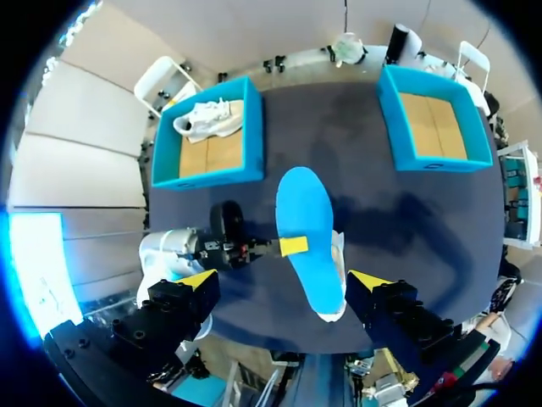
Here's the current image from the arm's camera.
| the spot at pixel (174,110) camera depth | 500 millimetres |
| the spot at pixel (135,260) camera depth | 1499 millimetres |
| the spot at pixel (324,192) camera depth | 272 millimetres |
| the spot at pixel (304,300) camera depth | 514 millimetres |
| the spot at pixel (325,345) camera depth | 492 millimetres |
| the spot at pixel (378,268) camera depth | 463 millimetres |
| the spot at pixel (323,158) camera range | 504 millimetres |
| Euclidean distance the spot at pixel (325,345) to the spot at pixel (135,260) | 2141 millimetres |
